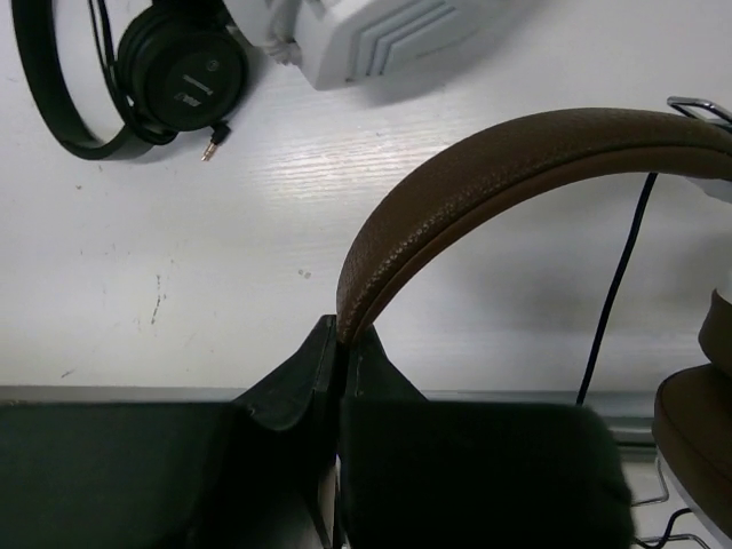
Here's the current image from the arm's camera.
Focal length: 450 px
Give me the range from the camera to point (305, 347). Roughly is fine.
Around 116 millimetres
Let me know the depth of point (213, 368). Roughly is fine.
Around 336 millimetres
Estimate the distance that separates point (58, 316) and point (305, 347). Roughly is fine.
Around 345 millimetres
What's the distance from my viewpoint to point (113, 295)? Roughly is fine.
Around 347 millimetres
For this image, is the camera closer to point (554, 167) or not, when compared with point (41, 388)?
Yes
